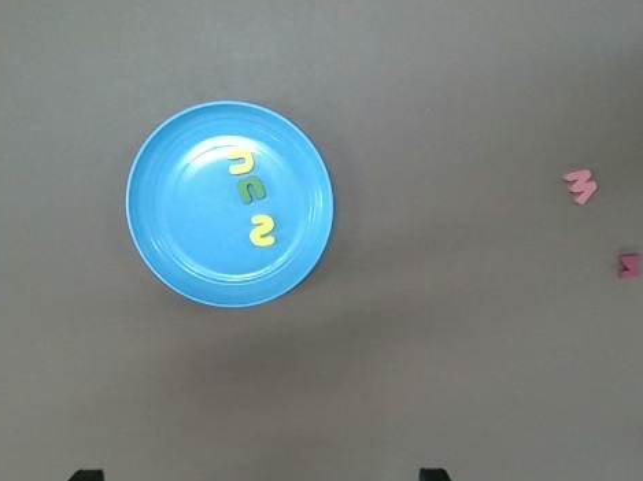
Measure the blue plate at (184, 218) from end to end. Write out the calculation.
Physical size ≈ 19.9 cm
Edges: (125, 204), (333, 204)
Apparent size = 333 - 125 = 208 px
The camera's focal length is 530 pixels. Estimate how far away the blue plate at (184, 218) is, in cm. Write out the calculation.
Distance = focal length · physical size / apparent size = 530 · 19.9 / 208 = 50.7 cm
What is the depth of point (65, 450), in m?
0.586
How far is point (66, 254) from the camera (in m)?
0.535
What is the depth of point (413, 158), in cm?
53.0
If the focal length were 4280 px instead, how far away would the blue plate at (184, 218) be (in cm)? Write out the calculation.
Distance = focal length · physical size / apparent size = 4280 · 19.9 / 208 = 409.5 cm
